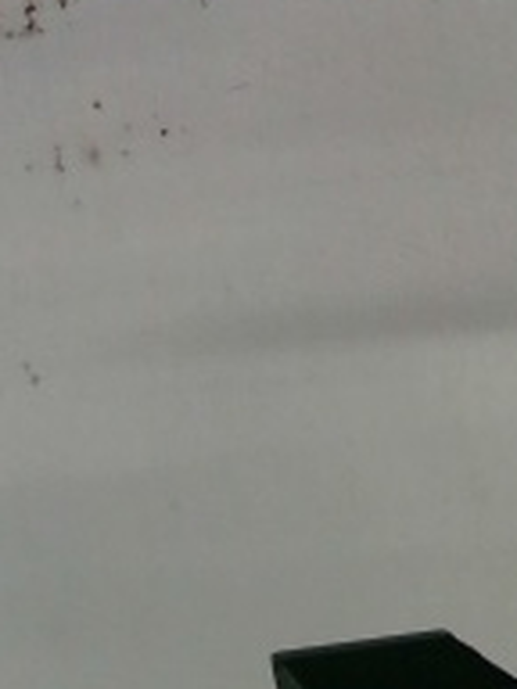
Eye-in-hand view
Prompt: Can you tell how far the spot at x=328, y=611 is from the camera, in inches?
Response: 9.1 inches

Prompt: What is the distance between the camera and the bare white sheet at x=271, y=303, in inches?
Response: 9.1 inches

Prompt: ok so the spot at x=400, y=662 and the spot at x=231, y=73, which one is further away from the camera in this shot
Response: the spot at x=231, y=73

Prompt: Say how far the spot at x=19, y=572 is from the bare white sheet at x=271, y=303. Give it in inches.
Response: 4.3 inches

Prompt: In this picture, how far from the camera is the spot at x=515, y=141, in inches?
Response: 9.0 inches

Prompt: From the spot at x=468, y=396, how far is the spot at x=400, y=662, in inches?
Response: 5.8 inches

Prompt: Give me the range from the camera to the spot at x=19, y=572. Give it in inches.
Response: 9.2 inches

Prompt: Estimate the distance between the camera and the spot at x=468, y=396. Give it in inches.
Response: 9.1 inches

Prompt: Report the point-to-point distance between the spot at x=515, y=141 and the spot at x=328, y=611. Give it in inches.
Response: 5.9 inches

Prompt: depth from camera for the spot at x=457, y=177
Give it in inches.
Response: 9.0 inches

